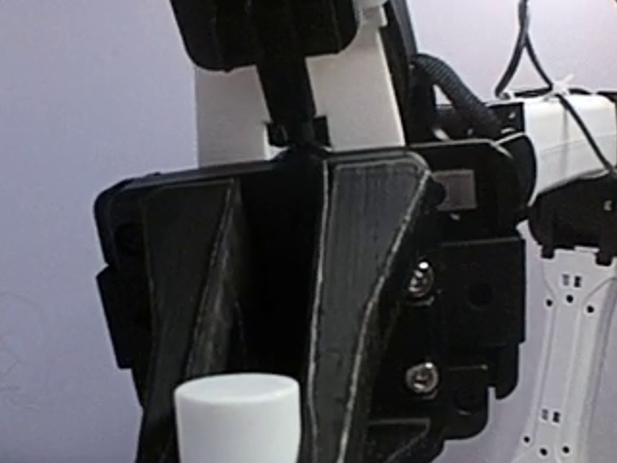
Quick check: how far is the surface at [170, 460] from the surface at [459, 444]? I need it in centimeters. about 70.8 cm
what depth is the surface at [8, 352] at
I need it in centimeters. about 77.7 cm
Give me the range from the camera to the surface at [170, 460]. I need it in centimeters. about 8.0 cm
